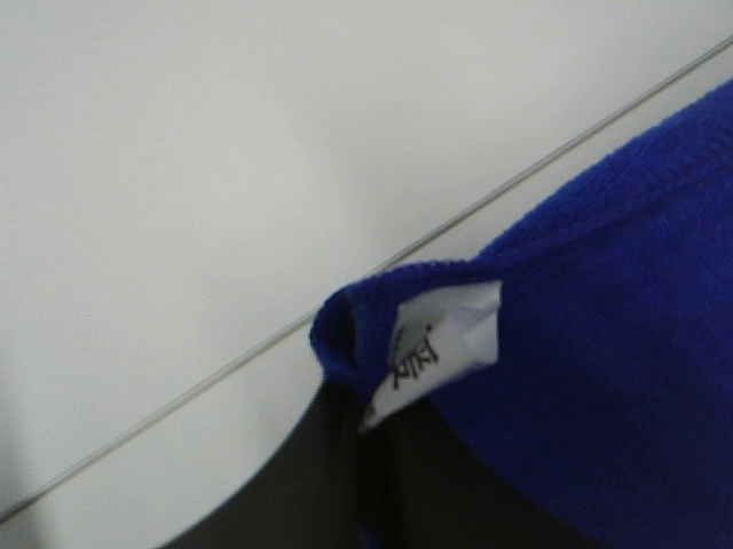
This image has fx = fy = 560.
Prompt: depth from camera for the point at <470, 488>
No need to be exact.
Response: 7 cm.

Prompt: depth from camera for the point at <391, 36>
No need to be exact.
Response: 29 cm.

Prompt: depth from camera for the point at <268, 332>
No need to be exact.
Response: 23 cm.

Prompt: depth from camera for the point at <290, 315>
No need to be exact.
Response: 23 cm.

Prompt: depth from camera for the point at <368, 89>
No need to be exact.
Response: 28 cm.

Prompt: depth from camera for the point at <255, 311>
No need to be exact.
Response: 24 cm.

